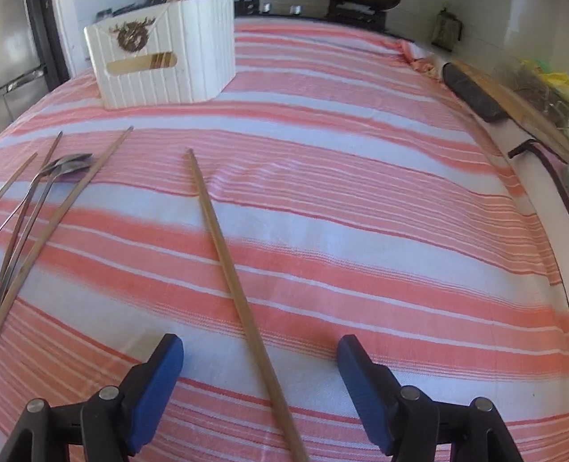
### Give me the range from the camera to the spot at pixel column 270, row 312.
The camera is 128 mm from the spot at pixel column 270, row 312.

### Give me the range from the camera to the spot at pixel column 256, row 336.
The camera is 119 mm from the spot at pixel column 256, row 336.

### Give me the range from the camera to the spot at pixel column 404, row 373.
The camera is 111 mm from the spot at pixel column 404, row 373.

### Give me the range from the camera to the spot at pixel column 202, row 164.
The camera is 199 mm from the spot at pixel column 202, row 164.

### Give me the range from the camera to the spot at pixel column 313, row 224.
The camera is 166 mm from the spot at pixel column 313, row 224.

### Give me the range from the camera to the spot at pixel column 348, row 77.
The camera is 362 mm from the spot at pixel column 348, row 77.

